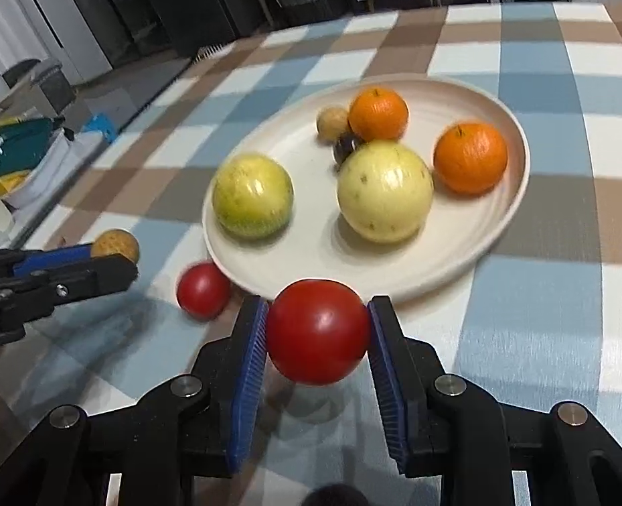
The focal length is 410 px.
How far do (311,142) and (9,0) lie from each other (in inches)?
177.58

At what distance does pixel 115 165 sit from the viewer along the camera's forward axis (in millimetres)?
465

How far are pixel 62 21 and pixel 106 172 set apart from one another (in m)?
4.178

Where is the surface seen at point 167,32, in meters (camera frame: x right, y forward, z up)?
(-1.186, 2.860, 1.766)

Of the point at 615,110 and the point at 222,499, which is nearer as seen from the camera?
the point at 222,499

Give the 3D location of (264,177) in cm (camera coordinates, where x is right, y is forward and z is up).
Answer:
(-2.9, 24.8, 4.6)

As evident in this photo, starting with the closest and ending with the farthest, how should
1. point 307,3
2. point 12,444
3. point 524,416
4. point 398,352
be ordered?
point 524,416 → point 398,352 → point 12,444 → point 307,3

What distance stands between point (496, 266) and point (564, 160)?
10.2 centimetres

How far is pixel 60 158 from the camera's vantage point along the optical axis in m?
0.907

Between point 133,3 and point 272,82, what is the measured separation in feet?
11.735

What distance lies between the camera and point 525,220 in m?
0.219

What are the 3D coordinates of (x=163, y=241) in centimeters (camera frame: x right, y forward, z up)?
(-12.2, 32.4, 0.8)

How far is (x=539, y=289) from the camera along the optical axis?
0.189 meters

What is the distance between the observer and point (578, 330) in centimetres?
16.8

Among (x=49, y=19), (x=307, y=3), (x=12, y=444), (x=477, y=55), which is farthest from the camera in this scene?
(x=49, y=19)

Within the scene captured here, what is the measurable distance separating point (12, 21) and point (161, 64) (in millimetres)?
1874

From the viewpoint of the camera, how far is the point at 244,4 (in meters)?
2.539

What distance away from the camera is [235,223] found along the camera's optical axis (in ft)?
0.829

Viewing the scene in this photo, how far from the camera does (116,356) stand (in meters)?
0.257

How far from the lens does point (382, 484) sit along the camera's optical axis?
0.158 meters

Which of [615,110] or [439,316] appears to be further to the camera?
[615,110]

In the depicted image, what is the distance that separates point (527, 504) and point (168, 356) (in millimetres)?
214

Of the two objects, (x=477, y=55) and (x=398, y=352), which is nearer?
(x=398, y=352)
